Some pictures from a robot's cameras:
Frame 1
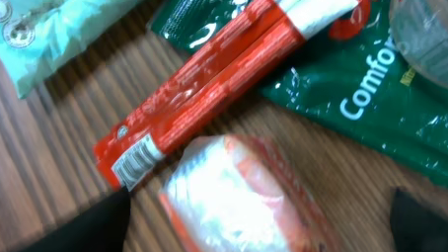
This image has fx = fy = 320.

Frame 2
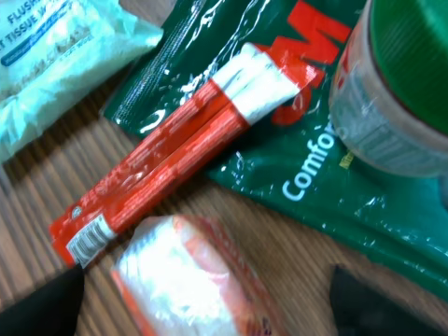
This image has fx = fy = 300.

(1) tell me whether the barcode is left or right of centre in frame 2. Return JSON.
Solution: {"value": "left"}
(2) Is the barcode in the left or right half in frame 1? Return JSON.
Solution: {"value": "left"}
